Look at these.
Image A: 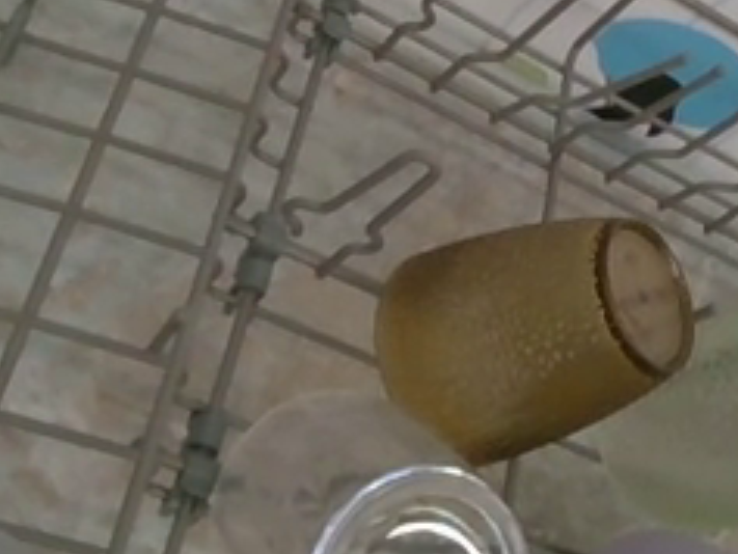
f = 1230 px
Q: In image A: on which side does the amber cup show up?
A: right
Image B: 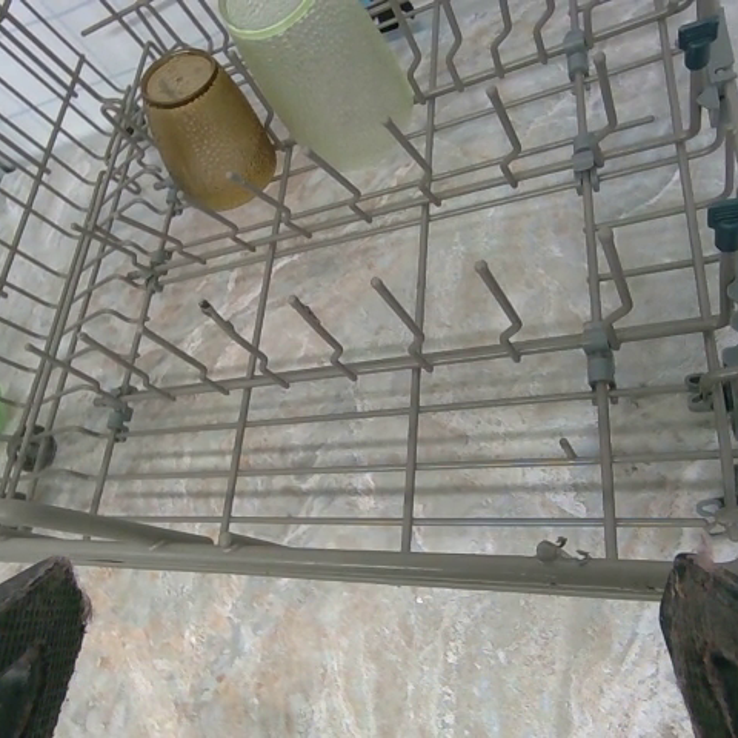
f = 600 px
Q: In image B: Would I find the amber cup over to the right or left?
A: left
